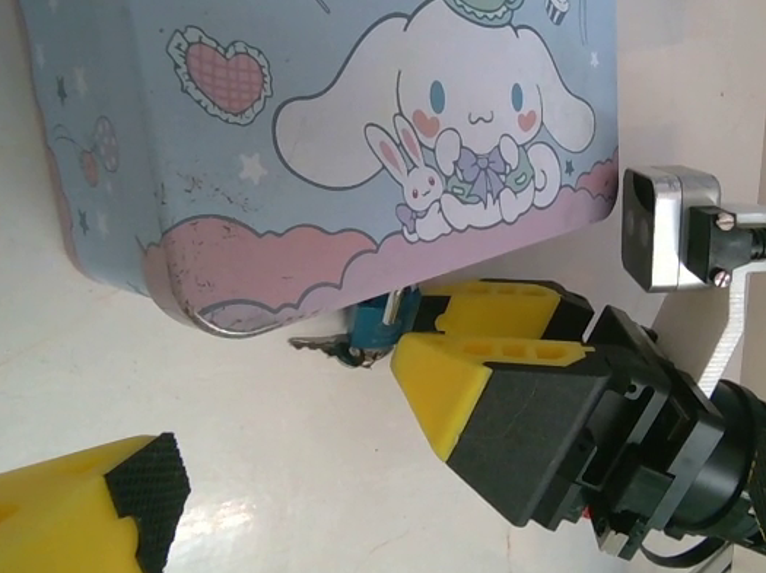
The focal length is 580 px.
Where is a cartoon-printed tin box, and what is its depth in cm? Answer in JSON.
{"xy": [315, 105], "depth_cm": 11.9}
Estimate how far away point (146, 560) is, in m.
0.085
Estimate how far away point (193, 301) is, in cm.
10.2
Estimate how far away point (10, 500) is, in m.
0.072
